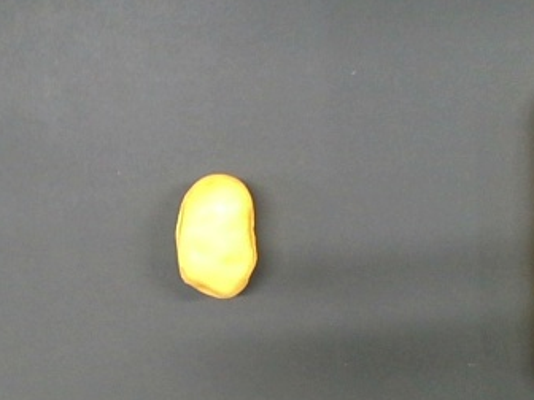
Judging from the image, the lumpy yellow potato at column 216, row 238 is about 9 cm long.
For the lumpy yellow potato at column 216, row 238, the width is 6 cm.
